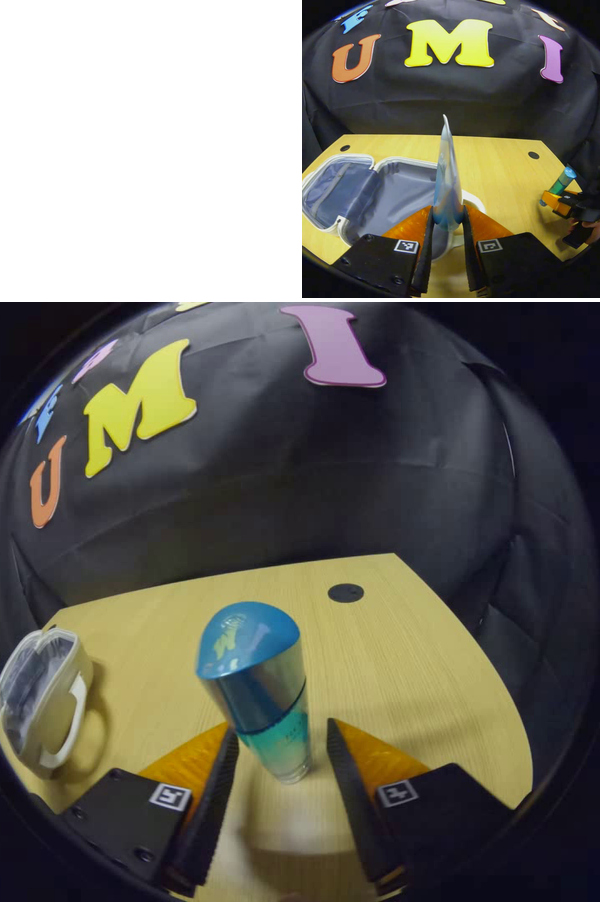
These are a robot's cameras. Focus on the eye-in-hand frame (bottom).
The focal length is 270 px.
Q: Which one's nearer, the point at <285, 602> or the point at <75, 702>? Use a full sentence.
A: Between the point at <285, 602> and the point at <75, 702>, the lens is nearest to the point at <75, 702>.
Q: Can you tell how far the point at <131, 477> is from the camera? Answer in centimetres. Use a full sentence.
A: From the viewpoint of this photo, the point at <131, 477> is 41.8cm away.
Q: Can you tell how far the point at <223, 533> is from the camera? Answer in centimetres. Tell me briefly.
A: The point at <223, 533> is at a depth of 49.7cm.
